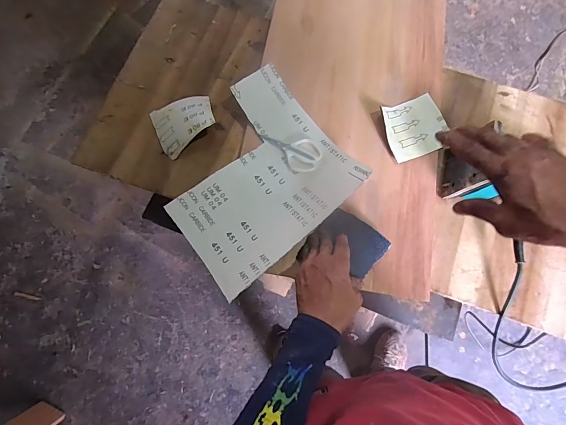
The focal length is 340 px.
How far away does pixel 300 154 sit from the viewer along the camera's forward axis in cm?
60.6

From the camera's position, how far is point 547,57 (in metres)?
1.707

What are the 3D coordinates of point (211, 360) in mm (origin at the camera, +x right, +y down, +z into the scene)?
(-268, 555, 1288)

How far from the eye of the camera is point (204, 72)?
0.696 meters

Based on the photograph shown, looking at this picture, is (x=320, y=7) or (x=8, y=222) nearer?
(x=320, y=7)

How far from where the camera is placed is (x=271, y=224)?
0.574 meters

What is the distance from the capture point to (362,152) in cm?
61.2

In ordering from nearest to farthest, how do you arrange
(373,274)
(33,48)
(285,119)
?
(373,274)
(285,119)
(33,48)

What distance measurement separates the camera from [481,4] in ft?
5.866

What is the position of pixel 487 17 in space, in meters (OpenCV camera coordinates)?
(1.058, -1.004, 1.770)

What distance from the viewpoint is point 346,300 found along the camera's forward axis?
444 mm

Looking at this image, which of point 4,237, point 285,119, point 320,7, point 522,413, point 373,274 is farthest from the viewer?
point 4,237

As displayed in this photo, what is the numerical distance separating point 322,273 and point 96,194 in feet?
4.473

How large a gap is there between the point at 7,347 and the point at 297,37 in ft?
5.064

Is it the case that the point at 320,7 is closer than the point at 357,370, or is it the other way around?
the point at 320,7

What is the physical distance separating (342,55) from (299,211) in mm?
336

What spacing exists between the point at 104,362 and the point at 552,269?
1.420 metres

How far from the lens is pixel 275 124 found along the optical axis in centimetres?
62.9

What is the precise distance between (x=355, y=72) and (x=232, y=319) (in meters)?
1.012

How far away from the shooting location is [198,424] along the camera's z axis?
48.26 inches

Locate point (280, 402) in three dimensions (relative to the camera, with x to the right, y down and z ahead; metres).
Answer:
(-0.003, 0.203, 0.367)

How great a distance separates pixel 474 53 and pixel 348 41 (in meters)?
1.388
